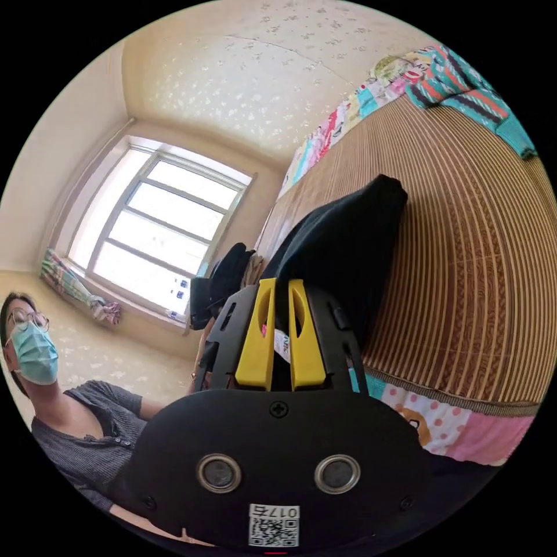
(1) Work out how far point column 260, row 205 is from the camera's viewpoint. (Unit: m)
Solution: about 1.73 m
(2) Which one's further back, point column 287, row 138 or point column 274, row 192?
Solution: point column 274, row 192
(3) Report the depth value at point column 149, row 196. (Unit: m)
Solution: about 1.48 m
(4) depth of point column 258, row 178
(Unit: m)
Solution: about 1.70 m
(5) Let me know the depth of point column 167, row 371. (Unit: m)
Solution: about 1.16 m
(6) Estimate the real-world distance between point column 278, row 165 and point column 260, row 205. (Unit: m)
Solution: about 0.58 m
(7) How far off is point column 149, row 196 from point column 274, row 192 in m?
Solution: about 1.58 m
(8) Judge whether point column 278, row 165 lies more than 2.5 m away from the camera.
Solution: no
